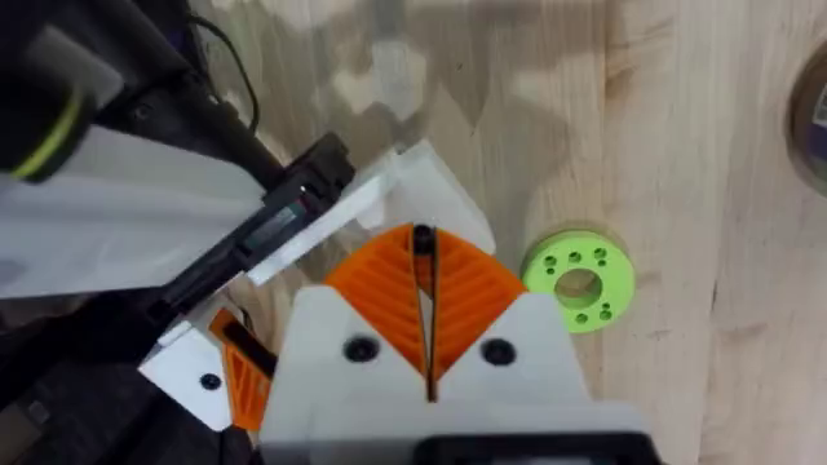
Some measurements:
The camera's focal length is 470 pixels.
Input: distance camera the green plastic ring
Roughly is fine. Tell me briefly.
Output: The depth at the green plastic ring is 38 centimetres.
